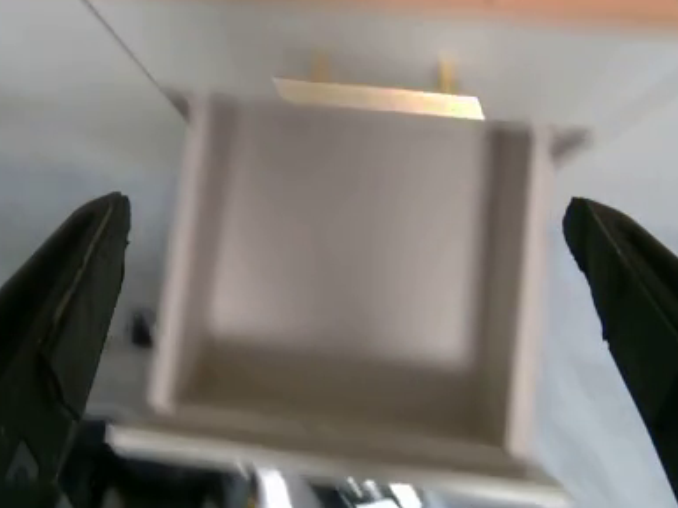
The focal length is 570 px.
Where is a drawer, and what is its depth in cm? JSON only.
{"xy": [352, 310], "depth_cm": 66.2}
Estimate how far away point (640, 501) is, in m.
0.94
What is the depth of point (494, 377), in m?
0.57
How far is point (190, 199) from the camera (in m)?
0.60
